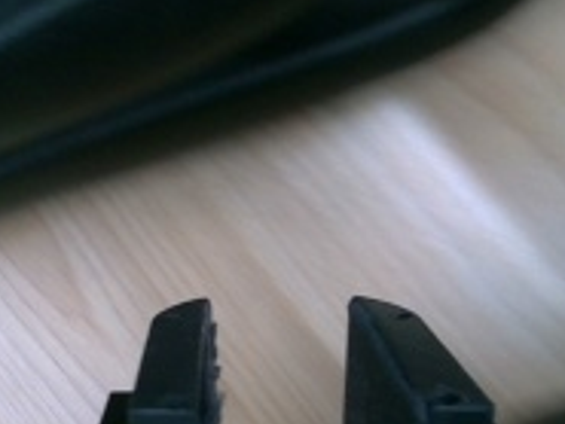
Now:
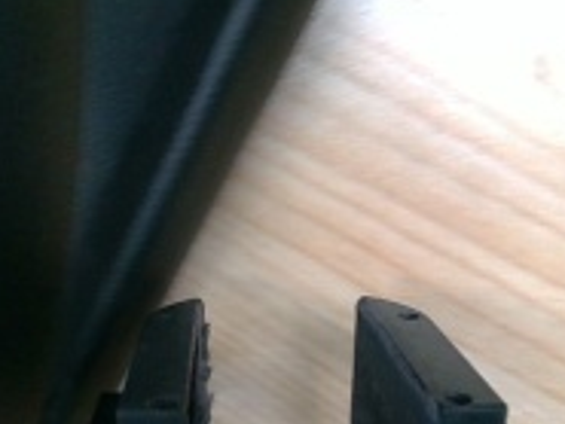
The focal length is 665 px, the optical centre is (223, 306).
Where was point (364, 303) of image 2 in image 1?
on the gripper
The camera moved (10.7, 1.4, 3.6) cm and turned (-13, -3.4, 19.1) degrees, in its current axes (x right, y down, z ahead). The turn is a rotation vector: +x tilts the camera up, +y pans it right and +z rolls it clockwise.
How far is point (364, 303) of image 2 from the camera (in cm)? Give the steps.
Same point in image 1: it moves with the camera, so can't triangulate
Depth by eye ≈ 11.2 cm
